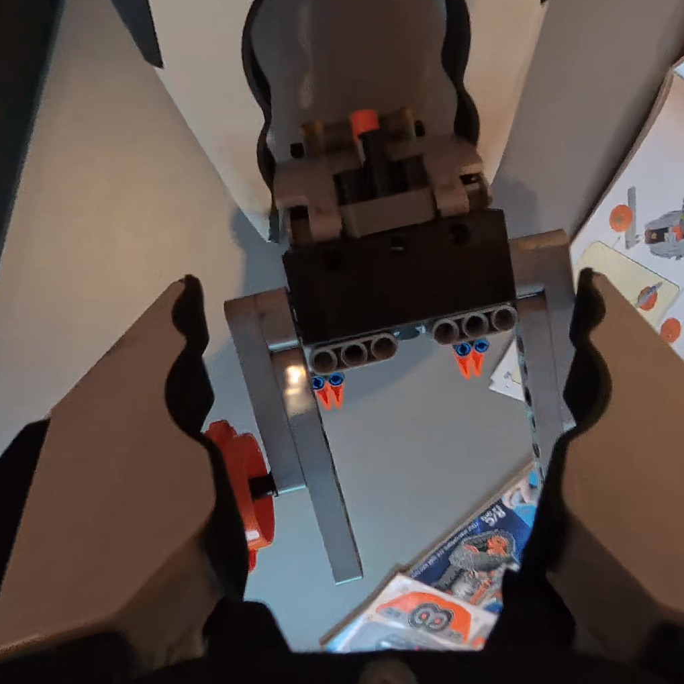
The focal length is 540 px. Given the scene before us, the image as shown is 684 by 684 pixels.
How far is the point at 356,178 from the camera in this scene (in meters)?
0.146

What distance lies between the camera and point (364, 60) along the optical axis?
0.740 feet

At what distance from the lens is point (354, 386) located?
0.287m

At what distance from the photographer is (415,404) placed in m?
0.297

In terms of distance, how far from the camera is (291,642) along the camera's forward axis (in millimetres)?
351

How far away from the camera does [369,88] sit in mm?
230

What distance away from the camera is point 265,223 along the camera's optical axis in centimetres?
16.9

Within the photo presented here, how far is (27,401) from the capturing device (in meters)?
0.263

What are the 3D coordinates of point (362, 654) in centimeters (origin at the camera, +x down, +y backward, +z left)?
(3.1, -5.5, -0.2)

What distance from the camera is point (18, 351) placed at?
0.253 meters
